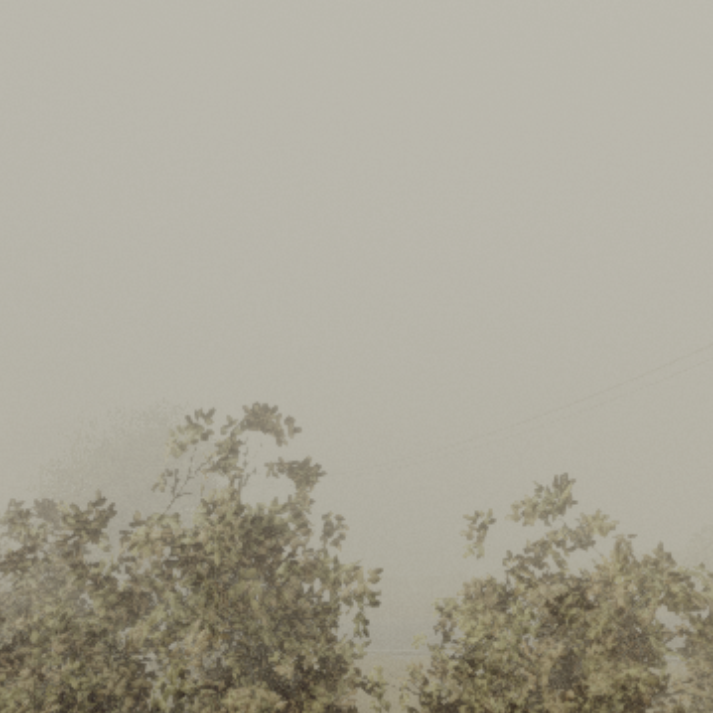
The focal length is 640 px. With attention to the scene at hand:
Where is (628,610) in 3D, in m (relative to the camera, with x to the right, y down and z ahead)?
(3.01, 2.92, 6.93)

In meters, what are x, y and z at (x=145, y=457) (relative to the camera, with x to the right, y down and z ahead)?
(-10.58, 5.37, 30.69)

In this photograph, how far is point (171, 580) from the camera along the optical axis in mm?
8002

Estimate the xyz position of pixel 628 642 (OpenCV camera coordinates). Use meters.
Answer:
(3.24, 3.51, 7.39)

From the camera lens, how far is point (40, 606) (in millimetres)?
8686

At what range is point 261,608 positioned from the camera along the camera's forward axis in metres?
8.04

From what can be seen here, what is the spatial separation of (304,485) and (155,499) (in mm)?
24013

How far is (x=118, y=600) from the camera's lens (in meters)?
7.91

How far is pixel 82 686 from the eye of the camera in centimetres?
687

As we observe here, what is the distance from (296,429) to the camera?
9.26 m

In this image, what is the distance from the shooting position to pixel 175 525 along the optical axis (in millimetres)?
7458

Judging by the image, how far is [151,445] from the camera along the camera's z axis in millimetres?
30768

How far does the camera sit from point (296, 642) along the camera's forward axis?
29.0 feet
